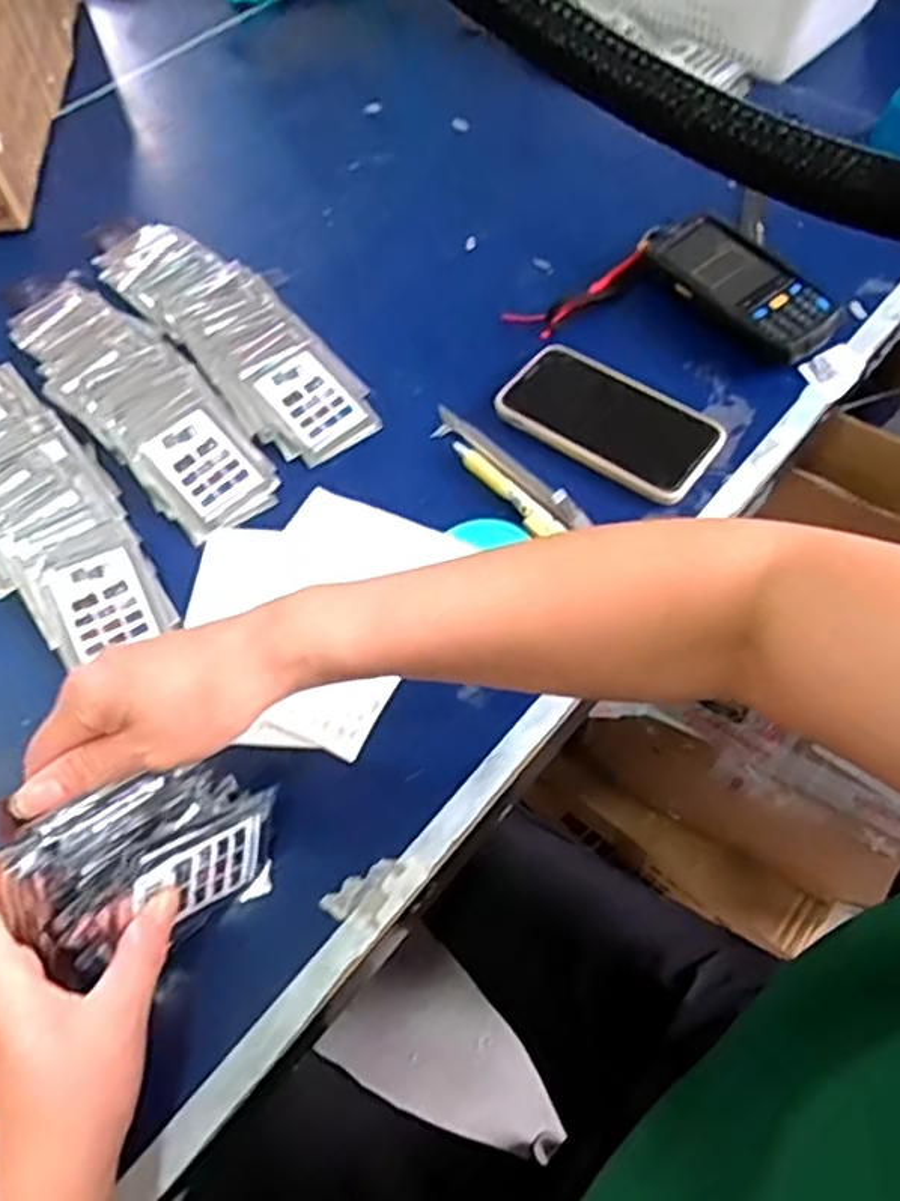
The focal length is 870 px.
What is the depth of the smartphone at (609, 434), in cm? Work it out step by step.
Edges: (515, 374), (705, 471)
Actual size across the line of sight ~ 14.8 cm
Size in pixels = sqrt((705 - 515)**2 + (471 - 374)**2) = 213 px
Distance from the camera = focal length * actual size / size in pixels = 870 * 14.8 / 213 = 60.5 cm
